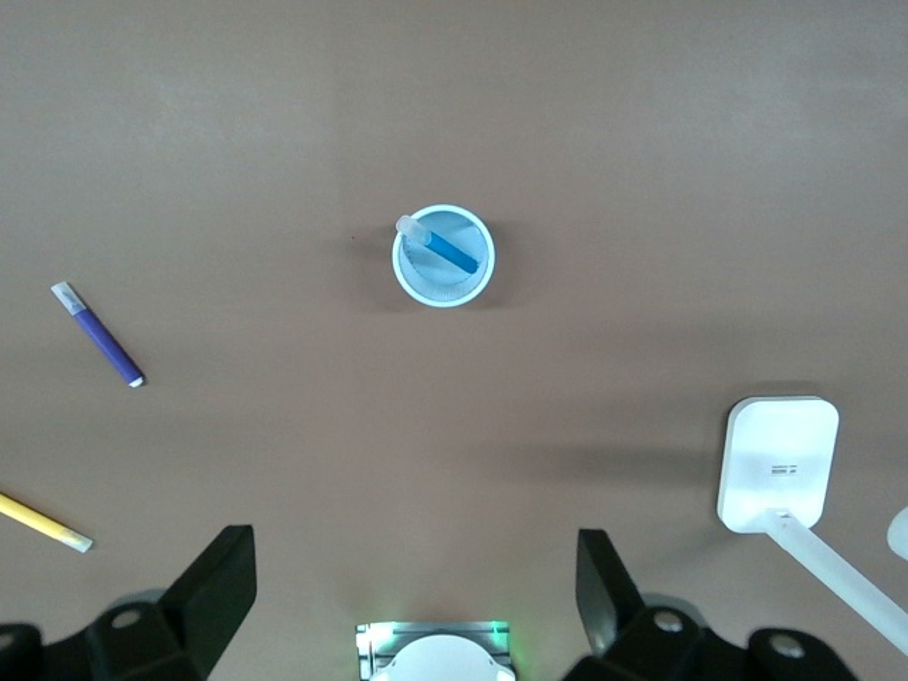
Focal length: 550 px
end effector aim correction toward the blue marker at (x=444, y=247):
right by 0.2 cm and up by 10.7 cm
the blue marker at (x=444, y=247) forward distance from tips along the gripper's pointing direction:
36.7 cm
